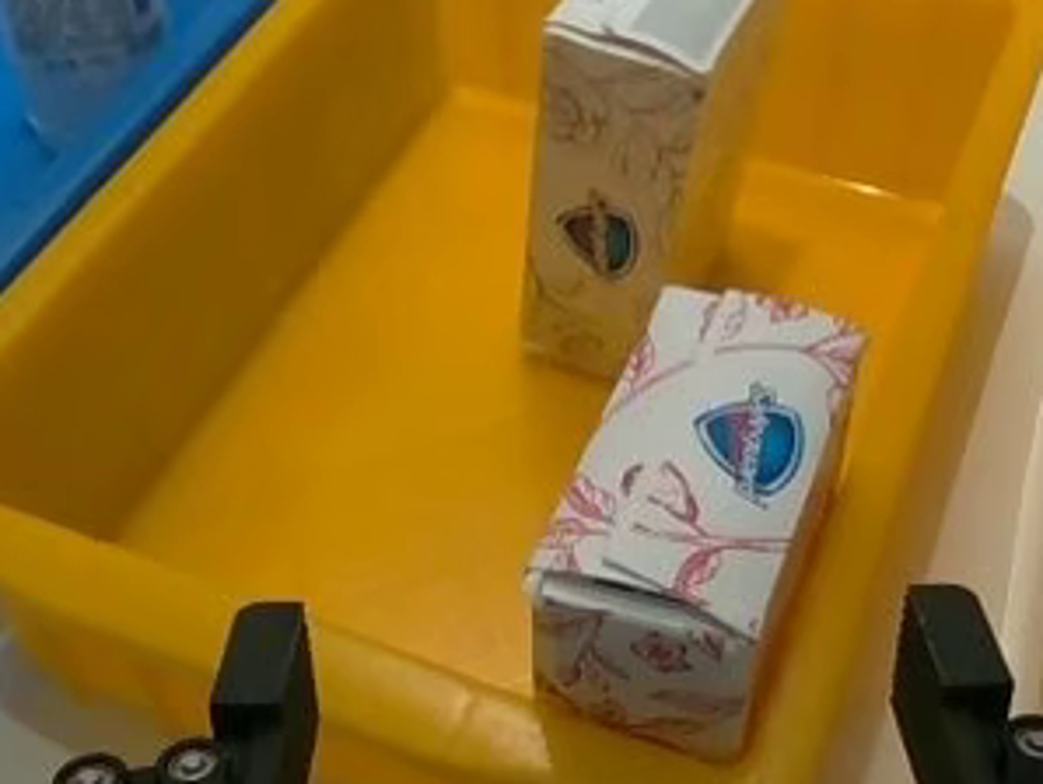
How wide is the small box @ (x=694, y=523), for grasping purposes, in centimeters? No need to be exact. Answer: 3 centimeters
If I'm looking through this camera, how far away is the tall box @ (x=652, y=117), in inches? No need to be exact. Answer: 11 inches
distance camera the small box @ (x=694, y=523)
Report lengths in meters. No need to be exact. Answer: 0.19 meters
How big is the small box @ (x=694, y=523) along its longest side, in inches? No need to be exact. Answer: 3 inches
